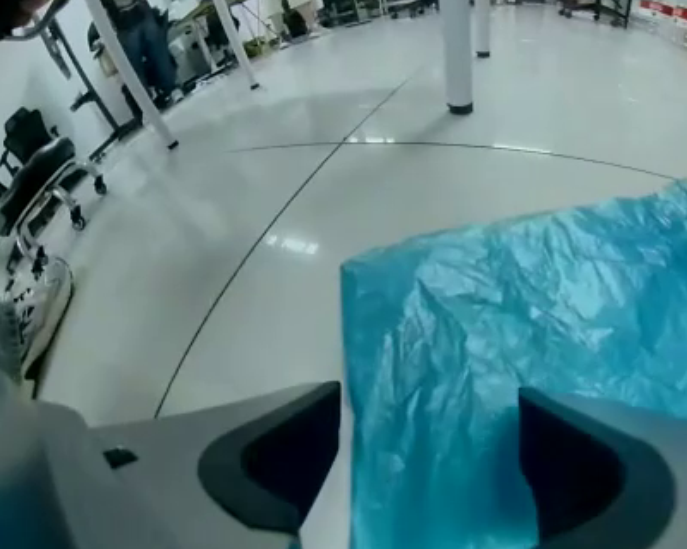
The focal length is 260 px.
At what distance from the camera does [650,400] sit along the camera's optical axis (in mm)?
54

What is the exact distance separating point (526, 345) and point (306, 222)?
17.9cm

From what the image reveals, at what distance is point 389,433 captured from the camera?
0.099 metres

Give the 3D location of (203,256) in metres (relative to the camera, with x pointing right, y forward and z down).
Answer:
(-0.130, 0.241, -0.015)

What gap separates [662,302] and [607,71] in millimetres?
559

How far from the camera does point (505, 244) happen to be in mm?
127

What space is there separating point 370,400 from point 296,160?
266mm

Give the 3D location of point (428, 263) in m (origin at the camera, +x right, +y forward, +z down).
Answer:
(0.047, 0.138, -0.006)

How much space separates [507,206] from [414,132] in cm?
14.8

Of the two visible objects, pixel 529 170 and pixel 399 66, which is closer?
pixel 529 170

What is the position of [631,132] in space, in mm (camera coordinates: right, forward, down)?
(295, 140, -160)

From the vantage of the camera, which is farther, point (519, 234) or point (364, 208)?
point (364, 208)

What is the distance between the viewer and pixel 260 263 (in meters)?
0.203

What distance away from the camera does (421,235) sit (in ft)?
0.520

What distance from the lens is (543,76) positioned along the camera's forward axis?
26.7cm

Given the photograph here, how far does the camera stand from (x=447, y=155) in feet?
0.671

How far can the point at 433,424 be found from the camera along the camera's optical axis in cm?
9.3

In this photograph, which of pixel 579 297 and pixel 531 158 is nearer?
pixel 579 297

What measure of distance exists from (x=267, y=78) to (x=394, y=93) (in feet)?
2.523

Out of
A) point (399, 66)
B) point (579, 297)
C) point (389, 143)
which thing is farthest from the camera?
point (399, 66)

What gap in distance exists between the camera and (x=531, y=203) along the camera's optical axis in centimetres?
14.3

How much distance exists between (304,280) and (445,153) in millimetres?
165

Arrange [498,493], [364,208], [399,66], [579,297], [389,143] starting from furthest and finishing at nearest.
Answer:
[399,66], [389,143], [364,208], [579,297], [498,493]
